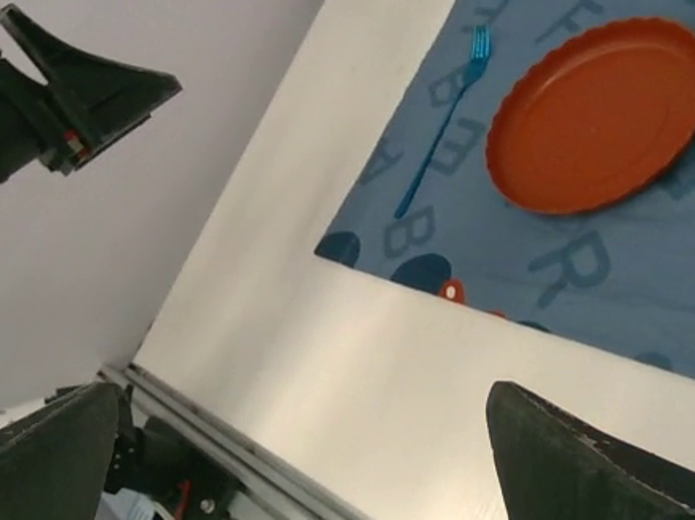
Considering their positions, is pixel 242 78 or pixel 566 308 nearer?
pixel 566 308

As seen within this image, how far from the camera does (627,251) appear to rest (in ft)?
1.45

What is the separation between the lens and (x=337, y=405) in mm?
554

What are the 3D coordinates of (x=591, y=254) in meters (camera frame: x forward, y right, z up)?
(0.459, 0.175, 0.003)

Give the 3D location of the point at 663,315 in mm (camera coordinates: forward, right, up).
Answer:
(404, 200, -35)

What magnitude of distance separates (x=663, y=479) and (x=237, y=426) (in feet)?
1.92

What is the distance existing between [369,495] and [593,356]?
0.658 ft

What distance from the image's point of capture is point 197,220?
3.149 feet

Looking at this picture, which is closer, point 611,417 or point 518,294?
point 611,417

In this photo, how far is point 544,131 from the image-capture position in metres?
0.54

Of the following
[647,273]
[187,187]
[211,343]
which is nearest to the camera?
[647,273]

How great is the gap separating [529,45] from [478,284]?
9.91 inches

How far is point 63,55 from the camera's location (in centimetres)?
41.5

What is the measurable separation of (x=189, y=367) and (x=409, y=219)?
33.1 centimetres

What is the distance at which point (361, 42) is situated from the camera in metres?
0.84

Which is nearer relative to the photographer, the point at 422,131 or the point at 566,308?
the point at 566,308

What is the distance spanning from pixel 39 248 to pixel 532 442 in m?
0.84

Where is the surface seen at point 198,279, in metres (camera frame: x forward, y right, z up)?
(0.829, -0.199, -0.027)

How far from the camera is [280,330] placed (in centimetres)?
66.0

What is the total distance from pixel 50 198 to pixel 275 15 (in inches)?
17.75

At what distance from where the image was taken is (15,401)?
0.82 metres

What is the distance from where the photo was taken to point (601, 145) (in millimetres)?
496

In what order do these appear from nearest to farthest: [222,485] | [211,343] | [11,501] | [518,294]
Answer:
[11,501]
[518,294]
[222,485]
[211,343]
